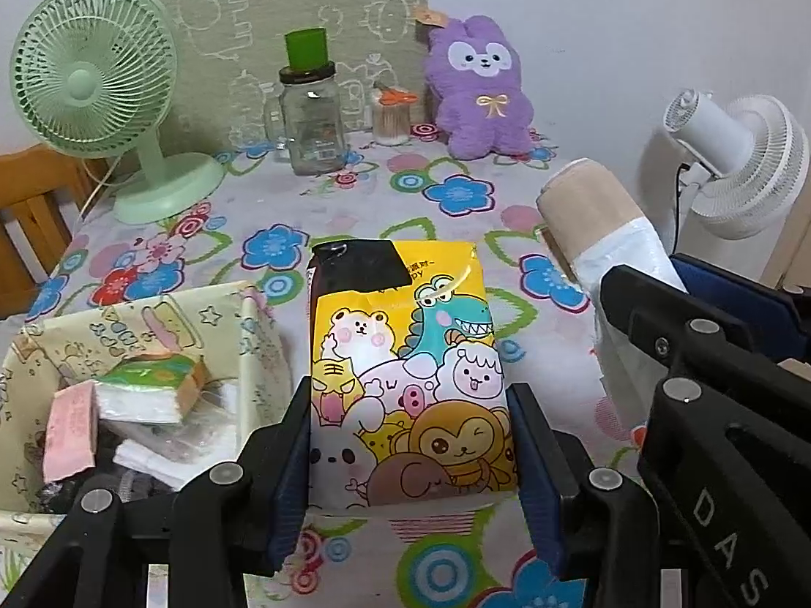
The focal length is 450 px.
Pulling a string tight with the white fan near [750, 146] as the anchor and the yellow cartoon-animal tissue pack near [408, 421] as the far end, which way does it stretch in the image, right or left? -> left
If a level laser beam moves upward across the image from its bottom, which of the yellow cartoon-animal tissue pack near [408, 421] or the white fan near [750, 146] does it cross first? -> the yellow cartoon-animal tissue pack
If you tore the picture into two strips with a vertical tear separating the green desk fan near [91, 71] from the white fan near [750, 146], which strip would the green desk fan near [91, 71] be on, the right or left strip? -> left
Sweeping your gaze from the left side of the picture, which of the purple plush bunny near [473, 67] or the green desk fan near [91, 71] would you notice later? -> the purple plush bunny
